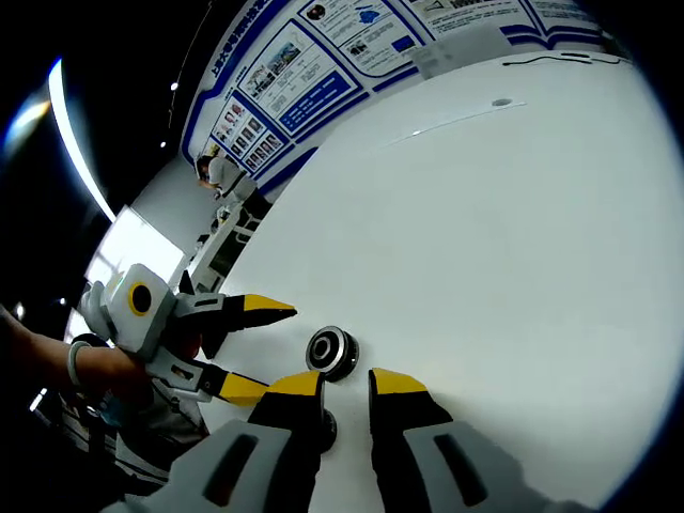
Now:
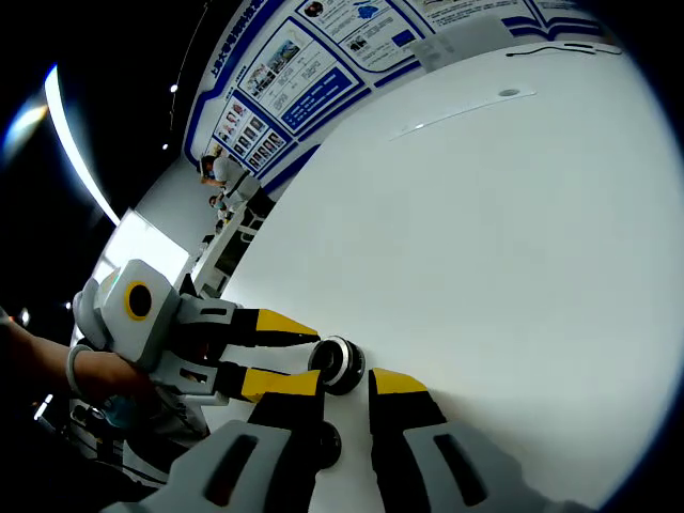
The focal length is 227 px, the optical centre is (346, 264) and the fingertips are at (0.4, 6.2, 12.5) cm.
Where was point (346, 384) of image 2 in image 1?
[341, 370]
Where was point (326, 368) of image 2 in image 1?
[322, 356]
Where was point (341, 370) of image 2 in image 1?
[337, 357]
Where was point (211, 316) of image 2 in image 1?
[205, 307]
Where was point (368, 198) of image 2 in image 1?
[363, 202]
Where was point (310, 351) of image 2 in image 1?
[305, 344]
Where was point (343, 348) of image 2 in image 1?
[339, 338]
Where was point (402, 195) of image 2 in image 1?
[395, 199]
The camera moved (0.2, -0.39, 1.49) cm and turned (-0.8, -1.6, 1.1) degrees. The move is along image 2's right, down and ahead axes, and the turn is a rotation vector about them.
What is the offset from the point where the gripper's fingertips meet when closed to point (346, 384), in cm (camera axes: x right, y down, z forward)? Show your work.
Match in image 1: (341, 370)
Lens distortion: too large to triangulate
Depth ≈ 14.0 cm
Right of the camera ≈ 0.0 cm
Down from the camera ≈ 8.2 cm
From the fingertips = (right, down, depth) - fingertips = (0.0, 8.2, 14.0) - (0.4, 6.2, 12.5) = (-0.4, 2.0, 1.5) cm
Between the fingers? no
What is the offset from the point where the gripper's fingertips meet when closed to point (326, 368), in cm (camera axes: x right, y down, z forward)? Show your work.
Match in image 1: (322, 356)
Lens distortion: too large to triangulate
Depth ≈ 14.5 cm
Right of the camera ≈ -1.4 cm
Down from the camera ≈ 7.2 cm
From the fingertips = (right, down, depth) - fingertips = (-1.4, 7.2, 14.5) - (0.4, 6.2, 12.5) = (-1.8, 1.0, 2.0) cm
Between the fingers? no
